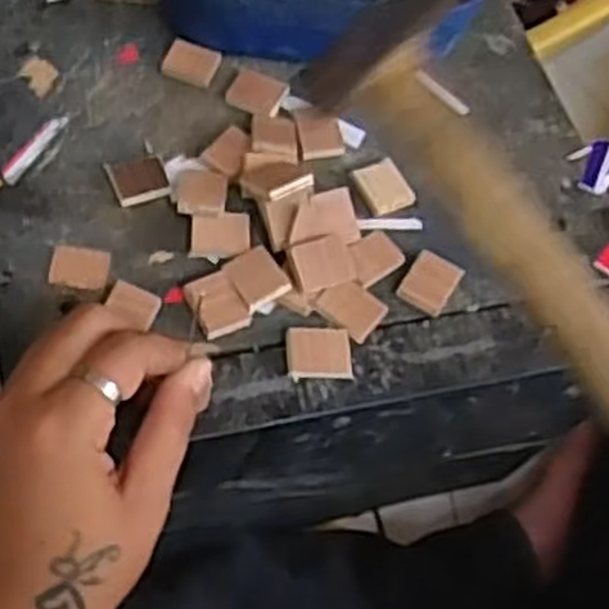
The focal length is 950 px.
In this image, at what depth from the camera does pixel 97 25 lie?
452 millimetres

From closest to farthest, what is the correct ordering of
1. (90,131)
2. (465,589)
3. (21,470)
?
(21,470), (90,131), (465,589)

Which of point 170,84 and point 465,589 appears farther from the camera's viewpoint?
point 465,589

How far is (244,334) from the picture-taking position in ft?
1.276

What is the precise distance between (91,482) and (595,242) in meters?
0.252

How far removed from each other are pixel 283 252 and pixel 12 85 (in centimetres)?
15.2

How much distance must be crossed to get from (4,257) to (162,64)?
0.126 metres

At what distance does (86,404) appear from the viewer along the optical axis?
11.70 inches

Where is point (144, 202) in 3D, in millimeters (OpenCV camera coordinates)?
(-70, -44, 407)

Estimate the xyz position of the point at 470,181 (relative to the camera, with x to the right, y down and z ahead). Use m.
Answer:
(0.046, -0.035, 0.285)

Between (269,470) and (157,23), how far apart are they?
219 millimetres

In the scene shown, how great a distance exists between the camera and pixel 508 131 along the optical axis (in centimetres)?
46.2

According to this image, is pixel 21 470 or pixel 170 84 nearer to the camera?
pixel 21 470

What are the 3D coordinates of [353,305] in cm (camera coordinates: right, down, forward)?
(1.9, 0.0, 39.8)

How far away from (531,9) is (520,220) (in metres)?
0.496

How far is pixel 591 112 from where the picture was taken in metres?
0.742

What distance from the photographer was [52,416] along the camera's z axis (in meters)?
0.292

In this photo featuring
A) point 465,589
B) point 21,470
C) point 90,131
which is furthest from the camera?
point 465,589

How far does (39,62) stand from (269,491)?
0.770 feet

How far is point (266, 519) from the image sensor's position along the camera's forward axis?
1.655 feet

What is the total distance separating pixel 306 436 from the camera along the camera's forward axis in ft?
1.316

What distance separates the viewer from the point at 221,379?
0.379m
